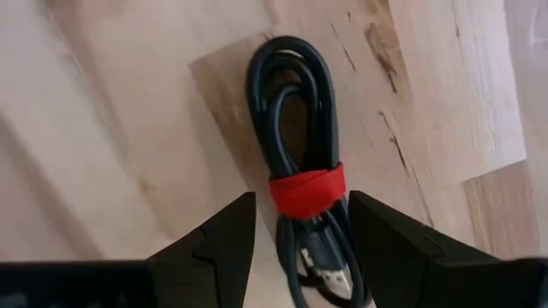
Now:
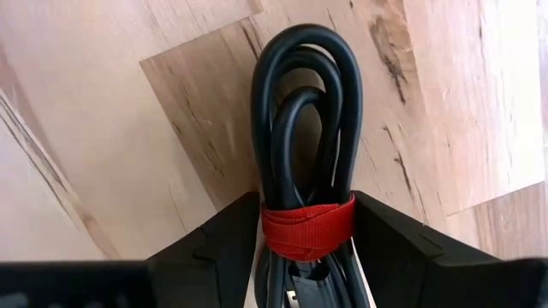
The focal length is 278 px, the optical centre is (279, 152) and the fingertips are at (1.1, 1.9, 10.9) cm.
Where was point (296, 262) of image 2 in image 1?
[300, 220]
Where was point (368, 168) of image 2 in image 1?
[366, 147]
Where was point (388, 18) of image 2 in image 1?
[379, 24]
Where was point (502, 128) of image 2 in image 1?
[483, 113]
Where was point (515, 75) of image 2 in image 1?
[490, 68]
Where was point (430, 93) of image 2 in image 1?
[417, 84]
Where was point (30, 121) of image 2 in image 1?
[109, 112]
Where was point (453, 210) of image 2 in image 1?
[444, 184]
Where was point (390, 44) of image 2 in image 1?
[382, 45]
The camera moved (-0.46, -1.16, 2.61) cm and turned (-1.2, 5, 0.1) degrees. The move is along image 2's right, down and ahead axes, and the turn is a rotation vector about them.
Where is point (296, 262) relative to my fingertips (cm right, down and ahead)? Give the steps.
Match in image 1: (300, 220)
Lens distortion: small
Corrected for the turn = (300, 220) rotated by (1.2, -5, -0.1) degrees = (276, 214)
Parallax in y = 214 − 262 = -48 px
Pixels from centre = 214 − 152 = 62 px
Depth = (focal length × move down − pixels from centre × move ahead) / parallax = (278 × (-1.16) − 62 × 2.61) / (-48) = (-322.48 − 161.82) / (-48) = -484.3 / (-48) = 10.1 cm
Right of the camera = (x − centre x) × depth / focal length = (296 − 279) × 10.1 / 278 = 0.6 cm
Down from the camera = (y − centre y) × depth / focal length = (262 − 152) × 10.1 / 278 = 4.0 cm
Offset = (right, down, depth) − fingertips = (0.6, 4.0, 10.1) − (1.1, 1.9, 10.9) = (-0.5, 2.1, -0.8) cm
Is that point where the fingertips would close? maybe
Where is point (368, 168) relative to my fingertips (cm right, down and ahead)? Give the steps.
Match in image 1: (366, 147)
Lens distortion: small
Corrected for the turn = (366, 147) rotated by (1.2, -5, -0.1) degrees = (340, 141)
Parallax in x = 340 − 368 = -28 px
Pixels from centre = 340 − 279 = 61 px
Depth = (focal length × move right − pixels from centre × move ahead) / parallax = (278 × (-0.46) − 61 × 2.61) / (-28) = (-127.88 − 159.21) / (-28) = -287.09 / (-28) = 10.3 cm
Right of the camera = (x − centre x) × depth / focal length = (368 − 279) × 10.3 / 278 = 3.3 cm
Down from the camera = (y − centre y) × depth / focal length = (168 − 152) × 10.3 / 278 = 0.6 cm
Offset = (right, down, depth) − fingertips = (3.3, 0.6, 10.3) − (1.1, 1.9, 10.9) = (2.2, -1.3, -0.6) cm
Is that point where the fingertips would close? maybe
